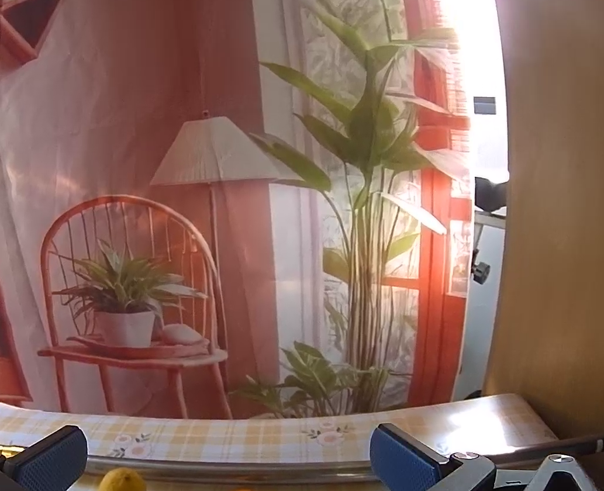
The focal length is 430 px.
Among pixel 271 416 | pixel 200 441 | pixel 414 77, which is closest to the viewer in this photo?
pixel 200 441

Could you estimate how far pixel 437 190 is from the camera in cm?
79.6

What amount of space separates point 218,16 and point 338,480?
2.554 ft

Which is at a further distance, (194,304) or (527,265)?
(194,304)

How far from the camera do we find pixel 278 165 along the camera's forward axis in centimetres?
79.5

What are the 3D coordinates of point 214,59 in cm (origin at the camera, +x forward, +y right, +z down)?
(74.8, -14.5, -35.0)

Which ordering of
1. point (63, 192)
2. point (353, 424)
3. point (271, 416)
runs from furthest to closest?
point (271, 416) → point (63, 192) → point (353, 424)

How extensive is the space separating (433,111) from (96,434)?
0.79 metres

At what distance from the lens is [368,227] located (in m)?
0.82

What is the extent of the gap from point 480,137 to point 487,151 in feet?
0.13

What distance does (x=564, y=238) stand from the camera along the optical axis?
57.8 cm

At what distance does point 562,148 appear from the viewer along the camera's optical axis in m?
0.56

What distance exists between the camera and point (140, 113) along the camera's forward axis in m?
0.77

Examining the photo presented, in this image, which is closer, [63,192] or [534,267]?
[534,267]

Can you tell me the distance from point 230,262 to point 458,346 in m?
0.50

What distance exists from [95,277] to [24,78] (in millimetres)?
476

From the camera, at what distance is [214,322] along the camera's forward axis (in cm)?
87.8

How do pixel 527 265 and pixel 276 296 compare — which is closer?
pixel 527 265

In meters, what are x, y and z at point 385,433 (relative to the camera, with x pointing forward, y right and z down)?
(0.121, 0.027, 0.055)

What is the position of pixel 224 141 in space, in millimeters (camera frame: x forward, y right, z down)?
(784, -136, -194)

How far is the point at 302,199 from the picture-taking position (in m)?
0.81

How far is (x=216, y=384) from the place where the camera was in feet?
2.97

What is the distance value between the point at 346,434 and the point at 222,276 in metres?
0.41
